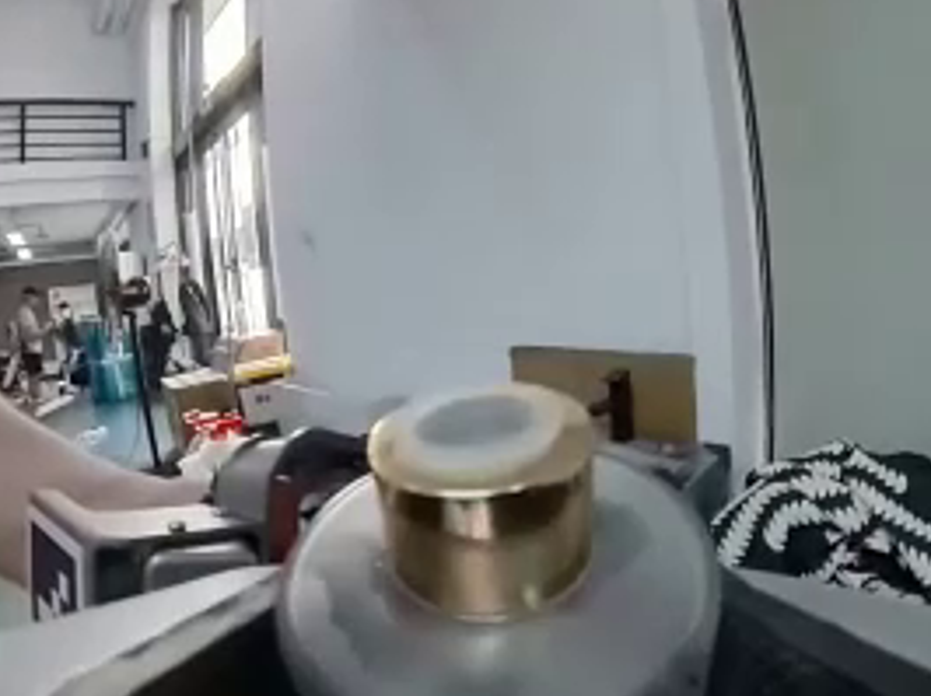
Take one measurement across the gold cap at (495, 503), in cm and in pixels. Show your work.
Physical size ~ 2.7 cm
Edges: (382, 522), (592, 487)
Size in the image = sqrt((592 - 382)**2 + (522 - 487)**2) = 213 px
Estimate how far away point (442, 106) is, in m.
1.780
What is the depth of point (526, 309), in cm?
162.3
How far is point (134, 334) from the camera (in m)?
2.689
